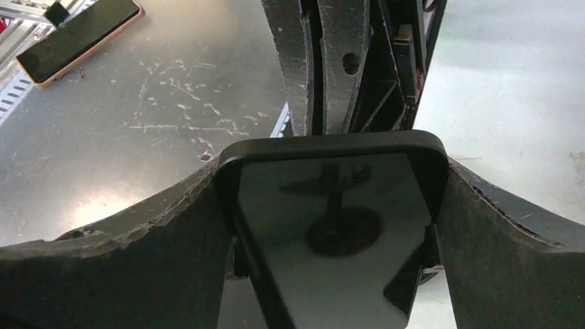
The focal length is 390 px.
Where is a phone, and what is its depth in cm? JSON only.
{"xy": [98, 23], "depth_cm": 52.6}
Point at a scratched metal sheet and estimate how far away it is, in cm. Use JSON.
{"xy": [104, 137], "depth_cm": 44.1}
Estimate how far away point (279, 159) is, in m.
0.109
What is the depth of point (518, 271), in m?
0.074
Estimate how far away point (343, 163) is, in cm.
11.1
